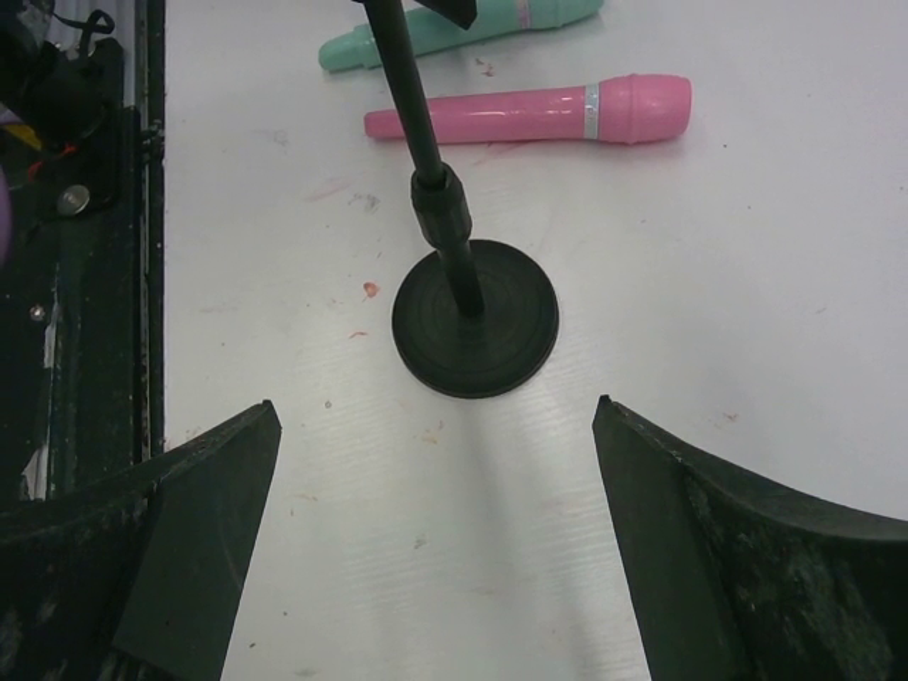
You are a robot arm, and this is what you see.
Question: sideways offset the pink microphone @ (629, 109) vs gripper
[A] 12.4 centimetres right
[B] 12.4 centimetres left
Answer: A

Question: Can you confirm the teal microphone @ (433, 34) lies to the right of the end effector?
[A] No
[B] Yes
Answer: A

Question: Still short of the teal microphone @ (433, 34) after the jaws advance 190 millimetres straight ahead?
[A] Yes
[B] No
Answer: A

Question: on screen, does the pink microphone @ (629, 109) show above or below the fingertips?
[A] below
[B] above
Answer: B

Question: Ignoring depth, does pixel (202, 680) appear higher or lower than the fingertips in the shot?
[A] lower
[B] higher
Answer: A

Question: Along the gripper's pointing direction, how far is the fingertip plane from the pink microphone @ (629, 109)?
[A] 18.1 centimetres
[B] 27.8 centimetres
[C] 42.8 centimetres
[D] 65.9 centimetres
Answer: B

